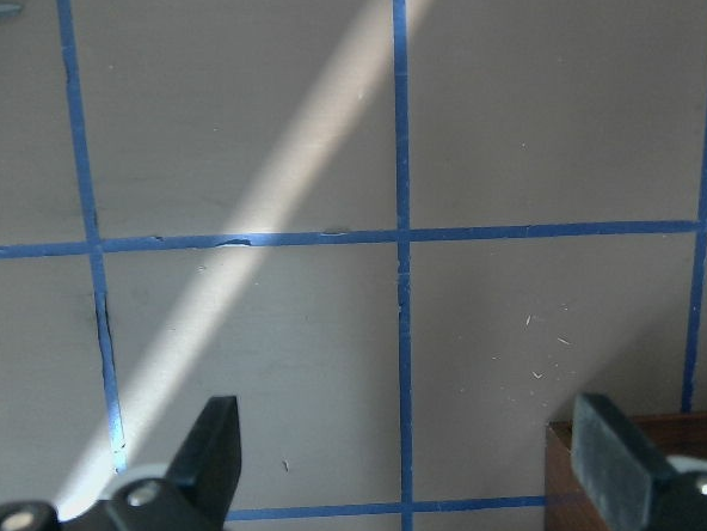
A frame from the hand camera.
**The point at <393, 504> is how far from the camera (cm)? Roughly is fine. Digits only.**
48

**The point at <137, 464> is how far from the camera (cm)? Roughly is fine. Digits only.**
46

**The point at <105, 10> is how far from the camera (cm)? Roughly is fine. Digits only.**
40

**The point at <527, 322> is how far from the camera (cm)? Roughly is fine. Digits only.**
45

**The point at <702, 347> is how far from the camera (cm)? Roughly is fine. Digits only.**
46

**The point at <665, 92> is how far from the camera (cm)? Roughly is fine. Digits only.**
42

